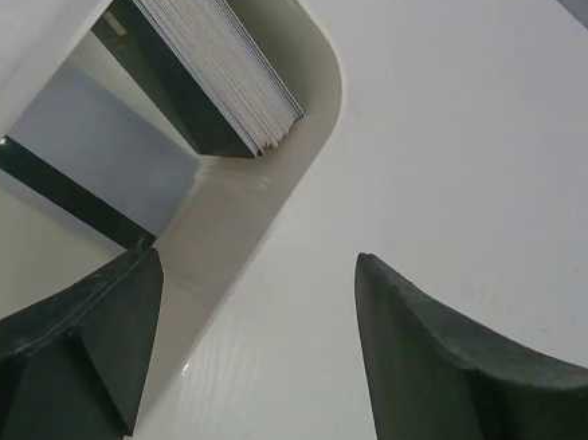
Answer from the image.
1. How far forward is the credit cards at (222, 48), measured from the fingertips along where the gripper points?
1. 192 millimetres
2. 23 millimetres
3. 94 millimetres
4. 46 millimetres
3.
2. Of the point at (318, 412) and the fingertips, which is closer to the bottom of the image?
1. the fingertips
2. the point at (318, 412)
2.
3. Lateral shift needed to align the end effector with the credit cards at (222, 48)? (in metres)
left 0.017 metres
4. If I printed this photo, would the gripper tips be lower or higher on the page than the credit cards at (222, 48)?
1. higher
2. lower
2.
